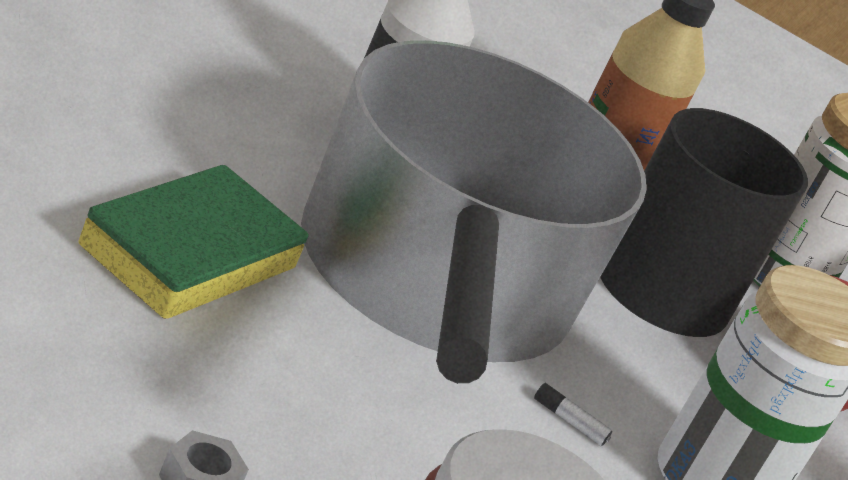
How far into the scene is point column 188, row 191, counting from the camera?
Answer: Its depth is about 1012 millimetres.
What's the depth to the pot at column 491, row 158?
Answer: About 1142 millimetres from the camera.
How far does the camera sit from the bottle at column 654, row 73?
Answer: 1176 millimetres or so.
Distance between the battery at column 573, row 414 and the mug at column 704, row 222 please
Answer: Best guess: 151 millimetres.
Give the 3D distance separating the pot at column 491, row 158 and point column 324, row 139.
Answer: Roughly 101 millimetres.
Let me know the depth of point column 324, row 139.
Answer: It's about 1155 millimetres away.
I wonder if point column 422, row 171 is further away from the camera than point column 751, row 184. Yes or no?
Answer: No.
